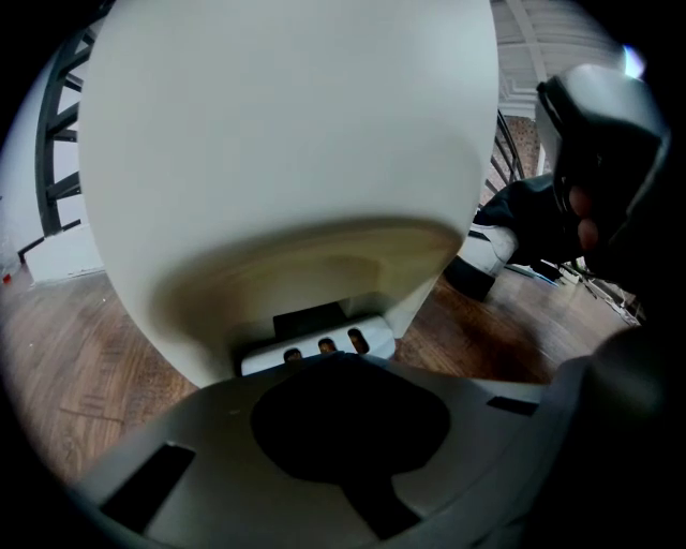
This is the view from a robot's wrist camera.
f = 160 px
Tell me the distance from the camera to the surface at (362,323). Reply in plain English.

The surface at (362,323) has a depth from the camera of 13 cm.

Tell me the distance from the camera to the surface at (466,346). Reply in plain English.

The surface at (466,346) has a depth from the camera of 19 cm.

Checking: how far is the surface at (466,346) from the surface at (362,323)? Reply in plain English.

The direct distance between the surface at (466,346) and the surface at (362,323) works out to 19 cm.

